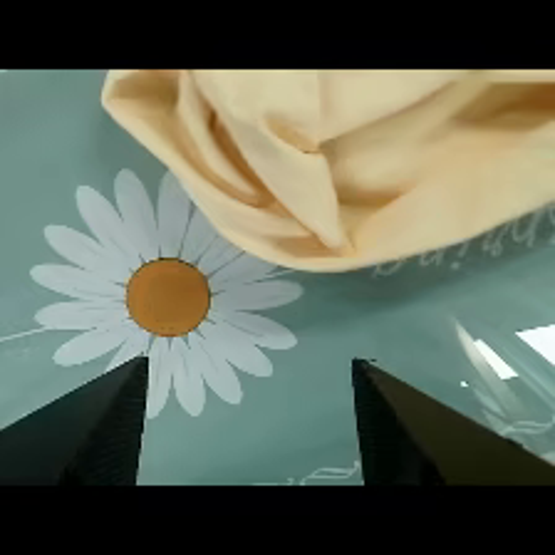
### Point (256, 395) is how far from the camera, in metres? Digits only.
0.294

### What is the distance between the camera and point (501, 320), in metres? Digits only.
0.292

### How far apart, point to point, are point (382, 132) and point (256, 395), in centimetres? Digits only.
13.7

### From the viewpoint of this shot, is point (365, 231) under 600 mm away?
yes

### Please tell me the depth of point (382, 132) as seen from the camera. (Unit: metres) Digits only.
0.256

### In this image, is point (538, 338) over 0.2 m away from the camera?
yes

